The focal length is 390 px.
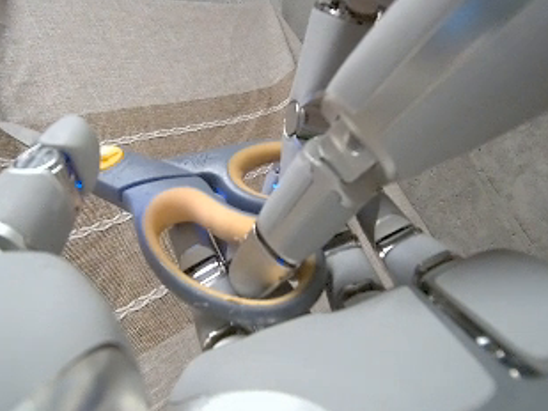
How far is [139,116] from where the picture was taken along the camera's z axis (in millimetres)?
636

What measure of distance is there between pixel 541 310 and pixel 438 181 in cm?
84.5

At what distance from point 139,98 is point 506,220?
69.6 cm

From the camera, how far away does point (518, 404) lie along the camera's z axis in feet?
0.185

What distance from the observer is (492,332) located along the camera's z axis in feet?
0.212

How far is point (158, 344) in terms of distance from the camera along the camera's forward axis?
1.588 ft

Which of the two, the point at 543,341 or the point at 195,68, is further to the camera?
the point at 195,68

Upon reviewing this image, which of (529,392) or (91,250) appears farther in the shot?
(91,250)

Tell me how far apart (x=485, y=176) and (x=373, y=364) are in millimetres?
823

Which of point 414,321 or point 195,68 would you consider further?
point 195,68

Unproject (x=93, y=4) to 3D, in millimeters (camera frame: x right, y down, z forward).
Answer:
(-329, -335, 694)

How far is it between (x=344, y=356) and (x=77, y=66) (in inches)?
26.67

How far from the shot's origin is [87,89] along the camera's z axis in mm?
602

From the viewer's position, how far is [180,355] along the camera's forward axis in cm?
49.3

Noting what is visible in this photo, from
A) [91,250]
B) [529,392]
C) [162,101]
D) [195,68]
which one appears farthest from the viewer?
[195,68]

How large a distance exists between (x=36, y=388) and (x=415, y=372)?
53mm

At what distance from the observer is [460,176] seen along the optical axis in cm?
82.1

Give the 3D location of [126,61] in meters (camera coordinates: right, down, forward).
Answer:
(-0.260, -0.233, 0.677)

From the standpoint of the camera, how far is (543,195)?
0.721 meters

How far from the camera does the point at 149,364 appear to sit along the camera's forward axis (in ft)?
1.538

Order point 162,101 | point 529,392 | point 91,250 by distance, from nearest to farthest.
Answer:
point 529,392
point 91,250
point 162,101

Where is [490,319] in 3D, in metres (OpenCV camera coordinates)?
(0.034, 0.017, 0.066)

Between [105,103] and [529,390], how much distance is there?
65.3 cm
